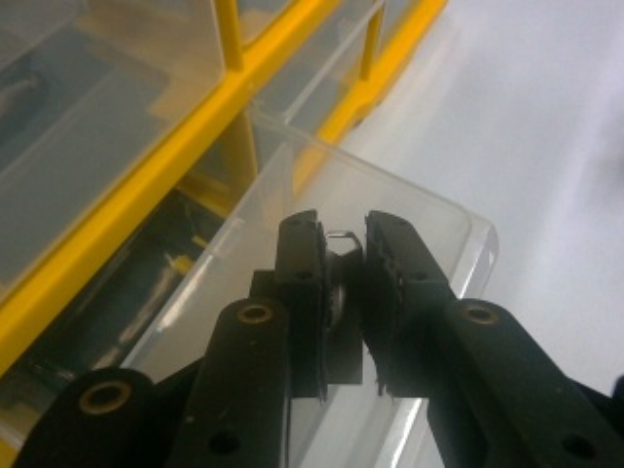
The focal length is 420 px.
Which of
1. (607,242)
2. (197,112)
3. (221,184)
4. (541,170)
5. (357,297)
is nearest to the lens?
(357,297)

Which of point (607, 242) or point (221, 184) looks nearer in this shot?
point (221, 184)

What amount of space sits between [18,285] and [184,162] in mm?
54

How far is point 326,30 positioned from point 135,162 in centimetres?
10.4

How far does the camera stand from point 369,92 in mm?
268

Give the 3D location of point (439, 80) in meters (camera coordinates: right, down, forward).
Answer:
(0.092, -0.111, 0.308)

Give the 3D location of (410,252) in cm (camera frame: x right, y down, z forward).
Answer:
(2.0, 0.4, 8.6)

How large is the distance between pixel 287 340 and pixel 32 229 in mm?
67

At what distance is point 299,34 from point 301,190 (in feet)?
0.18

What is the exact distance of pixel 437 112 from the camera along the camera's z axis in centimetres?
29.4

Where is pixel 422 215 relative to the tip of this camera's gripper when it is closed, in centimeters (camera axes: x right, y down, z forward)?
(2.9, -1.4, 2.6)

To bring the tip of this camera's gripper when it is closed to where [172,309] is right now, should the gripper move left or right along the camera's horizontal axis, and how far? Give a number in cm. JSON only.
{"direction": "left", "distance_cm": 4.6}

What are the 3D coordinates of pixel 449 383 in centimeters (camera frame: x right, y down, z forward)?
(2.1, 2.3, 6.6)

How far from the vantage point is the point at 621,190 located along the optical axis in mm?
268

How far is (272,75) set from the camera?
15.0 cm

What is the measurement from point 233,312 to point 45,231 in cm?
5.5

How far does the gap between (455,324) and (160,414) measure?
0.157ft

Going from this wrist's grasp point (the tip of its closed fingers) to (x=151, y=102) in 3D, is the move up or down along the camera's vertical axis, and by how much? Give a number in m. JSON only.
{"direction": "up", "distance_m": 0.042}

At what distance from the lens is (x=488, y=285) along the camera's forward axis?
234mm

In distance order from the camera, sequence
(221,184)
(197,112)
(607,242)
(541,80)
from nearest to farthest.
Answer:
(197,112) < (221,184) < (607,242) < (541,80)

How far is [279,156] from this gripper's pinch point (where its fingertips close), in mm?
49

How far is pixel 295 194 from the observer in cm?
16.2

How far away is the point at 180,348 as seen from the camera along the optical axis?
0.375 feet

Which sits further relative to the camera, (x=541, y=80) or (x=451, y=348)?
(x=541, y=80)

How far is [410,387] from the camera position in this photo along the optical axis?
3.17 inches

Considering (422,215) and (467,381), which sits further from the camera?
(422,215)

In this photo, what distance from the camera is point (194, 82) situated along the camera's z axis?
12.0 centimetres
